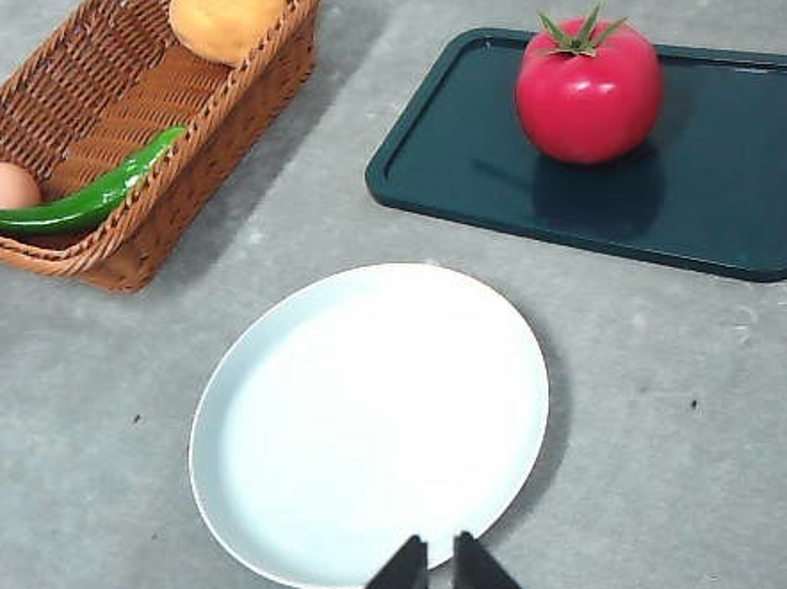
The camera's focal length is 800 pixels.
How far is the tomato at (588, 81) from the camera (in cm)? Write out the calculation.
Physical span ≈ 7.9 cm
Edge pixels: (588, 16), (588, 162)
Span in the image = 162 - 16 = 146 px
Distance = focal length × physical span / span in the image = 800 × 7.9 / 146 = 43.3 cm
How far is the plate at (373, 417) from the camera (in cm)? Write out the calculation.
Physical span ≈ 18.3 cm
Edge pixels: (191, 479), (546, 372)
Span in the image = √((546 - 191)² + (479 - 372)²) = 371 px
Distance = focal length × physical span / span in the image = 800 × 18.3 / 371 = 39.5 cm
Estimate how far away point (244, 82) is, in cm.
50.1
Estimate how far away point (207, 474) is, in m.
0.403
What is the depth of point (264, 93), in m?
0.543
